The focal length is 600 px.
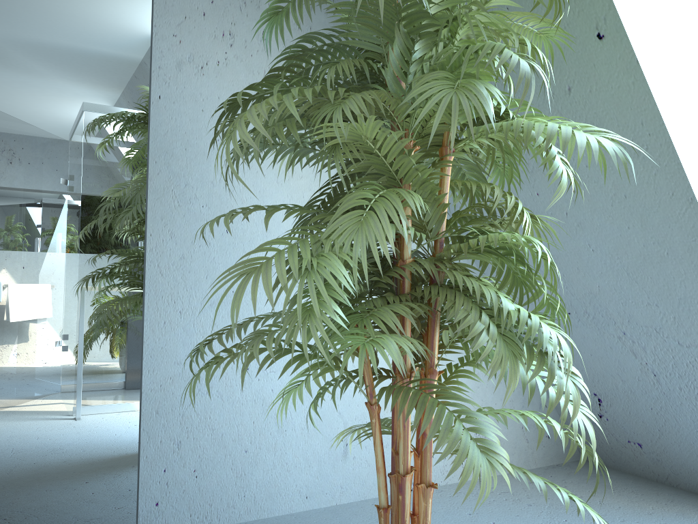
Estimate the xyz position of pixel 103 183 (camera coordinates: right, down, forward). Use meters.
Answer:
(-0.83, -0.27, 2.06)

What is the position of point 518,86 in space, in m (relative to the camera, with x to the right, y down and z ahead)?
(0.25, -0.26, 0.91)

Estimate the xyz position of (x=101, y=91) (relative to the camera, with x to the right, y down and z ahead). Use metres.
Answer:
(-0.85, -0.58, 2.06)

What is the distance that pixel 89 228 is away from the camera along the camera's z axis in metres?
2.03

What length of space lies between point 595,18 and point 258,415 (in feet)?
5.72

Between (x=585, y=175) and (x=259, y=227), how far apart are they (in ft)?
3.90

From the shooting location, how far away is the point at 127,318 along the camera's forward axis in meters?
2.08

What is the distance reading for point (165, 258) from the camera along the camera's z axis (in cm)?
214

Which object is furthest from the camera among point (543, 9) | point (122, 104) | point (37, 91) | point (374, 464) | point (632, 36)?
point (374, 464)

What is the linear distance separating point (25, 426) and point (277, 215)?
1.12m

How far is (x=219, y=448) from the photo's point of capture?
7.25 feet

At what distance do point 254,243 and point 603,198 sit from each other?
126 cm

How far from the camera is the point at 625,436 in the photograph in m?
2.78

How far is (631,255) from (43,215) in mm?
1998

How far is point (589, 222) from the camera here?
85.8 inches

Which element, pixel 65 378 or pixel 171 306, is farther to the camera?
pixel 171 306

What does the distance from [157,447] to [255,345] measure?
118cm

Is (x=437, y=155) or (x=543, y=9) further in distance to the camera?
(x=543, y=9)

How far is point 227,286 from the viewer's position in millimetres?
2244

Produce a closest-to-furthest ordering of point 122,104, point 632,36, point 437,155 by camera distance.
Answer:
point 437,155 → point 632,36 → point 122,104

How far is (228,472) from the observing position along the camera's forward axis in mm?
2224

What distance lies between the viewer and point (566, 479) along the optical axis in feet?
9.26

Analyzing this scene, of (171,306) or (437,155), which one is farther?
(171,306)
